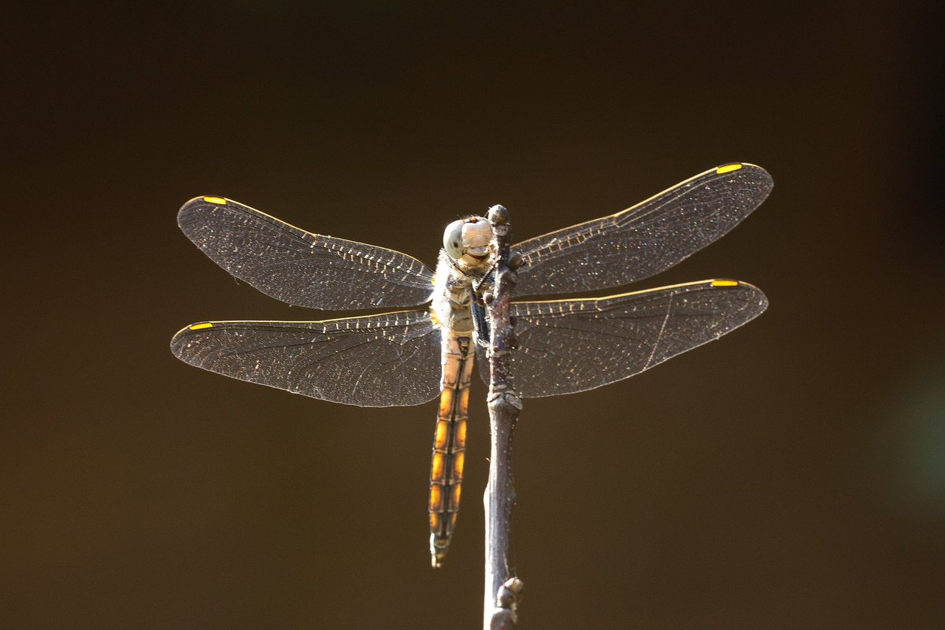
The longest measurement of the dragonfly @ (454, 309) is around 65 millimeters.
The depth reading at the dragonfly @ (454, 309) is 141 millimeters.
